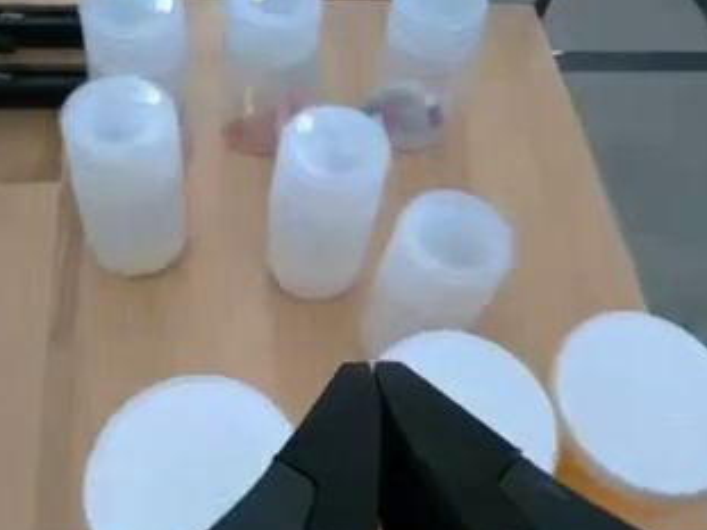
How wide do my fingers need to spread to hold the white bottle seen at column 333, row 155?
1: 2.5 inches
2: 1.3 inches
2
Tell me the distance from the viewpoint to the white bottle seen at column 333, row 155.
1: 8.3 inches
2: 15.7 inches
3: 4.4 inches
1
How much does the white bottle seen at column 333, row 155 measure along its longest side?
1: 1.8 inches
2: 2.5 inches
2
